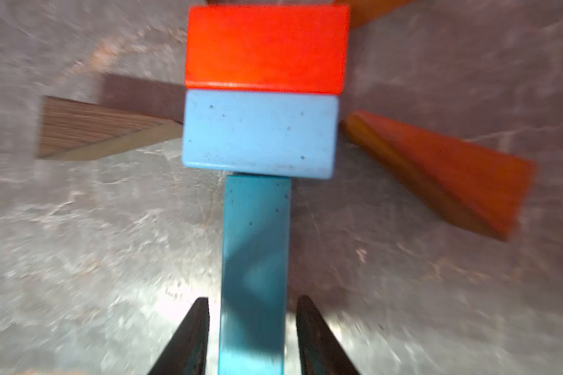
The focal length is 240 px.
[INFO] forward reach from the gripper tips to the blue bar near [257, 195] (millimetres): 26
[INFO] gripper line-up move for the blue bar near [257, 195] (millimetres; use signs: + is right and up): (3, 35)
